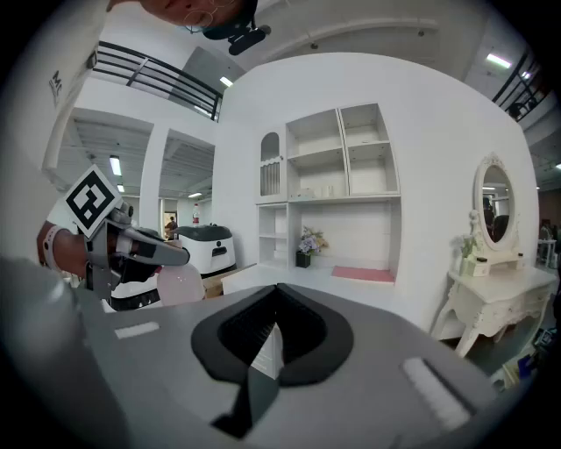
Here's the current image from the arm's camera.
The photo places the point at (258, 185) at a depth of 42 in.
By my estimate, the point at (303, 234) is 45 in from the camera.
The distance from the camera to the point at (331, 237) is 41 in.
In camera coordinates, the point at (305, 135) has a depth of 42 in.
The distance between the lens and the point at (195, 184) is 164 in.
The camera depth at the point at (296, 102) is 45 in.
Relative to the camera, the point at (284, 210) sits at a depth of 49 in.
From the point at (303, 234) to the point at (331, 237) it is 9 in.
